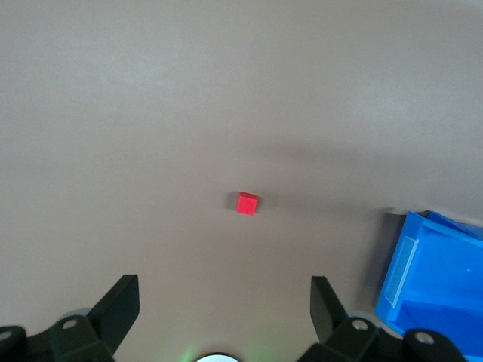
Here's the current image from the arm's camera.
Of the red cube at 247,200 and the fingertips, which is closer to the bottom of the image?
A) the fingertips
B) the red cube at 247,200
A
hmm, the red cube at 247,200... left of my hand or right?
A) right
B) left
A
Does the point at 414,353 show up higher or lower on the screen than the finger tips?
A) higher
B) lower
B
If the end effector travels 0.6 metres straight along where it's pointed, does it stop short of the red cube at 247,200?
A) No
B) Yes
A
